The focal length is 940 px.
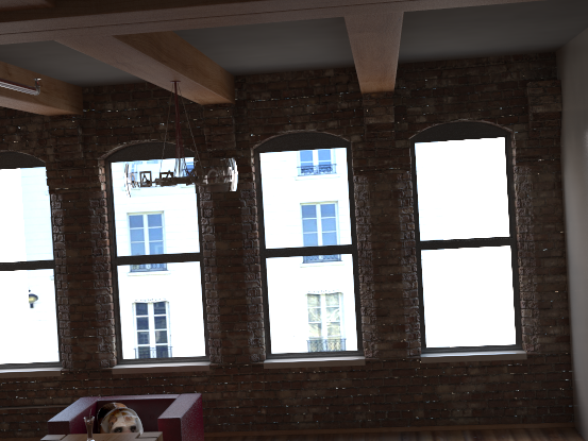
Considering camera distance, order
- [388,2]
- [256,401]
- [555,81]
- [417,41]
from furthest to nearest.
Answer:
[256,401] > [555,81] > [417,41] > [388,2]

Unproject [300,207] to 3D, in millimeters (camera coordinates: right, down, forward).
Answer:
(59, -122, 8991)

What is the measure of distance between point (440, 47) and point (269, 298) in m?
2.90

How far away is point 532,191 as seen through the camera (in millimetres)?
8589

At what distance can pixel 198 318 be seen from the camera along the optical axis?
29.9ft

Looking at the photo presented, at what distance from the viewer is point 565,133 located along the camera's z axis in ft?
27.2

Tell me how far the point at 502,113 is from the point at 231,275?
2907 mm

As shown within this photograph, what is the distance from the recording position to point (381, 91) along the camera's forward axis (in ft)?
27.7

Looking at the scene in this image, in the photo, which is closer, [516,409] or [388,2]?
[388,2]

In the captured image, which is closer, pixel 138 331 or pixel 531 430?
pixel 531 430

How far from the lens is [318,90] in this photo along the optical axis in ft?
28.5

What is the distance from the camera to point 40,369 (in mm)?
9162

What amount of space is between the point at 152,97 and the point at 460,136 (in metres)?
2.91

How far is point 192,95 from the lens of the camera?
25.3 ft

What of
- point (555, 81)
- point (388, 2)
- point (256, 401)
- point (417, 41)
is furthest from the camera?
point (256, 401)

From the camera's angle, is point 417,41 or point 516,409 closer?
point 417,41

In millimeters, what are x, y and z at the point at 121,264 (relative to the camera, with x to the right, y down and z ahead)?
(-1680, 425, 9142)

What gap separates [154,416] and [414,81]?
3.76m

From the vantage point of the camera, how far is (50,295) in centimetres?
923

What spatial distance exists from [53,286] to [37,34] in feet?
17.4

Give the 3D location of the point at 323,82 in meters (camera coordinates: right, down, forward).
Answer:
(0.27, -1.28, 8.68)

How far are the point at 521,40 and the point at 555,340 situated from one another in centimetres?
277

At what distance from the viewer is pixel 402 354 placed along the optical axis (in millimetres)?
8755
